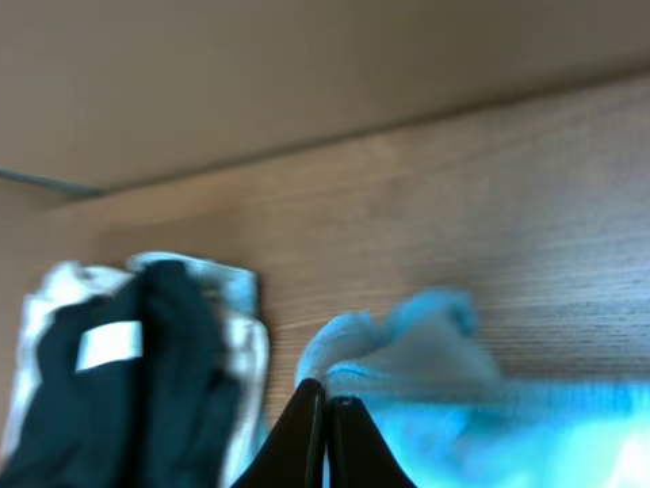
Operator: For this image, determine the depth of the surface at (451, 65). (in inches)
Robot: It's about 11.7 inches away.
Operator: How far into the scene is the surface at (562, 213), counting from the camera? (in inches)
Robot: Close to 12.8 inches.
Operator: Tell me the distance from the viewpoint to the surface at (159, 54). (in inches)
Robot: 10.6 inches, roughly.
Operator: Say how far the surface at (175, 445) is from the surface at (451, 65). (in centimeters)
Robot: My estimate is 31.6 centimeters.
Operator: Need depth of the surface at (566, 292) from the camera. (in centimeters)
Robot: 31.4 centimeters.
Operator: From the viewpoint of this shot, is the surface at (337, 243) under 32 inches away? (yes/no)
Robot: yes
